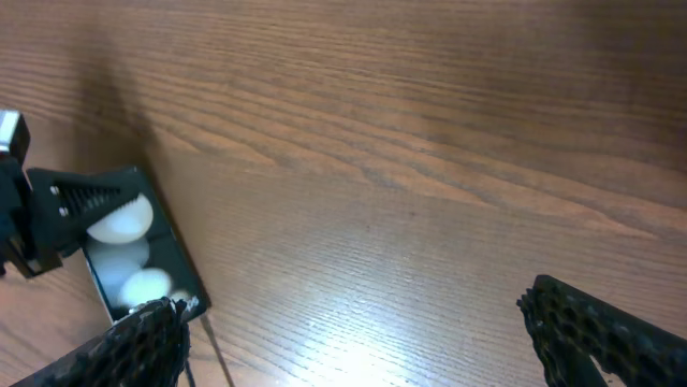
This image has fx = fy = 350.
Q: Please compute the straight-line distance between pixel column 378, row 40 and pixel column 89, row 39.
1) 13.2 in
2) 21.1 in
A: 1
Q: Depth of pixel column 89, row 39 from the viewer?
1) 9.9 in
2) 4.1 in
3) 15.5 in
4) 6.4 in
A: 3
Q: Which has more distance from the camera: pixel column 103, row 292 or pixel column 655, row 44?
1) pixel column 103, row 292
2) pixel column 655, row 44
A: 1
Q: Compared with pixel column 378, row 40, is pixel column 170, row 45 closer to the camera?
1) Yes
2) No
A: 2
Q: Is pixel column 193, row 311 at less than 20 in from the camera?
1) No
2) Yes
A: 2
